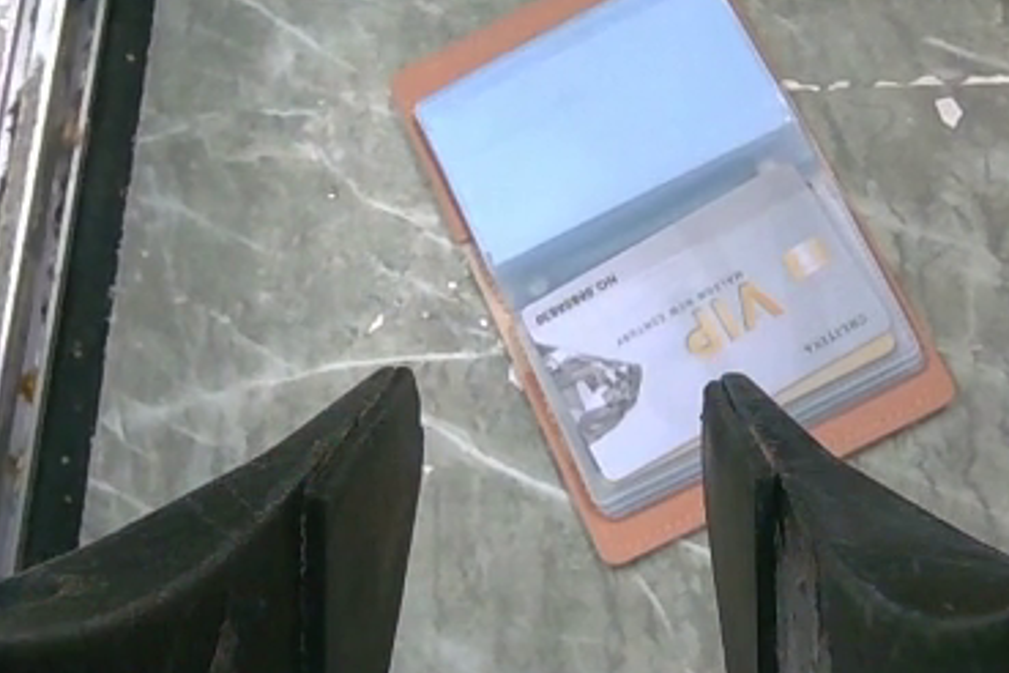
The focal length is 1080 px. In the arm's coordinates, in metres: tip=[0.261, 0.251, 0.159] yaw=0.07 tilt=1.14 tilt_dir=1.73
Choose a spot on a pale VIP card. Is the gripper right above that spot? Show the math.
Pale VIP card: at (753, 285)
Where the gripper would land: (690, 458)
Error right in the image ~ 0.019 m
Error up in the image ~ 0.045 m
Image right, in the arm's axes = (cos(yaw), sin(yaw)) = (cos(0.07), sin(0.07)) = (0.998, 0.070)
Image up, in the arm's axes = (-sin(yaw), cos(yaw)) = (-0.070, 0.998)
Move = error right * image right + error up * image up = 0.019 * (0.998, 0.070) + 0.045 * (-0.070, 0.998) = (0.016, 0.046) m
New position = tip + move = (0.261, 0.251) + (0.016, 0.046) = (0.277, 0.297) m
Distance to move = sqrt(0.016**2 + 0.046**2) = 0.049 m
Lined up (within 0.02 m)? 0.049 >= 0.02, so no
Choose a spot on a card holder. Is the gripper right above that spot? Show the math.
Card holder: at (643, 203)
Where the gripper would land: (690, 458)
Error right in the image ~ -0.010 m
Error up in the image ~ 0.070 m
Image right, in the arm's axes = (cos(yaw), sin(yaw)) = (cos(0.07), sin(0.07)) = (0.998, 0.070)
Image up, in the arm's axes = (-sin(yaw), cos(yaw)) = (-0.070, 0.998)
Move = error right * image right + error up * image up = -0.010 * (0.998, 0.070) + 0.070 * (-0.070, 0.998) = (-0.015, 0.069) m
New position = tip + move = (0.261, 0.251) + (-0.015, 0.069) = (0.246, 0.320) m
Distance to move = sqrt((-0.015)**2 + 0.069**2) = 0.071 m
Lined up (within 0.02 m)? 0.071 >= 0.02, so no
